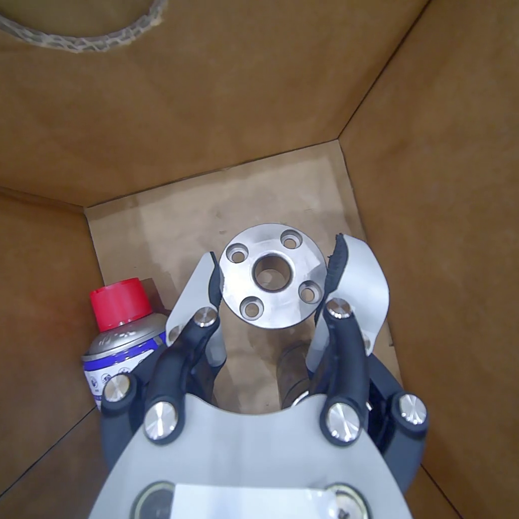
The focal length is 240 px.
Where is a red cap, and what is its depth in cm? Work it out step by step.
Pixel: (120, 302)
Opposite edges: (114, 284), (127, 323)
Size in pixels = sqrt((127 - 114)**2 + (323 - 284)**2) = 41 px
Physical size ~ 2.6 cm
Distance = focal length * physical size / size in pixels = 240 * 2.6 / 41 = 15.2 cm
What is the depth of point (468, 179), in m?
0.086
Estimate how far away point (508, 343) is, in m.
0.087
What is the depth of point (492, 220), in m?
0.081
